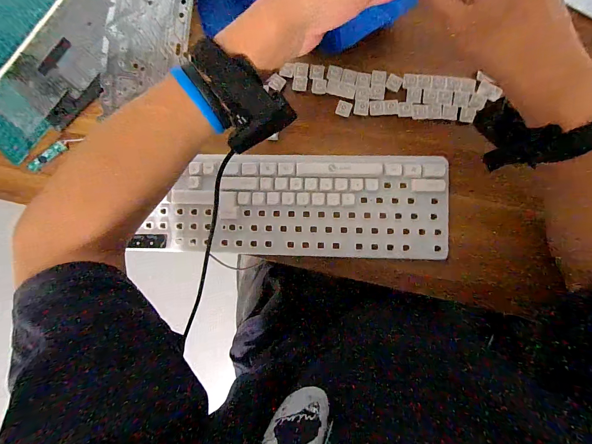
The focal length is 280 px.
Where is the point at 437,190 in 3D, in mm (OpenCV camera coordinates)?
(174, -39, 343)

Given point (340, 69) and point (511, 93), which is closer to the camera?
point (511, 93)

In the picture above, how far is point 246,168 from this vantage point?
1.172 feet

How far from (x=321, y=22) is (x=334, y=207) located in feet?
0.635

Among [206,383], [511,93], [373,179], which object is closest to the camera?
[511,93]

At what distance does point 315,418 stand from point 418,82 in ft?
1.275

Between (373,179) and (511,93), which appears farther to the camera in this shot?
(373,179)

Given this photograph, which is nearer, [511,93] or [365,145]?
[511,93]

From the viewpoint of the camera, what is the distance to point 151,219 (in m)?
0.369

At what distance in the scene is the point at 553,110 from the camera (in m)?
0.231

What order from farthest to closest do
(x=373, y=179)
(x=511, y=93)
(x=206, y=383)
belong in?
1. (x=206, y=383)
2. (x=373, y=179)
3. (x=511, y=93)

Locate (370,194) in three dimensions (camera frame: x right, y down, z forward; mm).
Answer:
(92, -34, 348)

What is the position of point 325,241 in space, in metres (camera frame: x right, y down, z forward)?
(0.037, 0.025, 0.353)

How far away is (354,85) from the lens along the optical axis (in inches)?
13.95

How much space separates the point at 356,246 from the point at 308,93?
0.676 ft

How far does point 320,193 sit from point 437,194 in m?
0.143

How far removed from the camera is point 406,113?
352mm

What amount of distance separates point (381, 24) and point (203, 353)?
543 mm

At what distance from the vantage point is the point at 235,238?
0.361m

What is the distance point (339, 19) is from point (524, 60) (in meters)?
0.155

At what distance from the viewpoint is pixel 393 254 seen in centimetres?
34.7

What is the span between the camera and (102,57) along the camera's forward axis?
0.365 m

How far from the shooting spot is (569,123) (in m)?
0.230
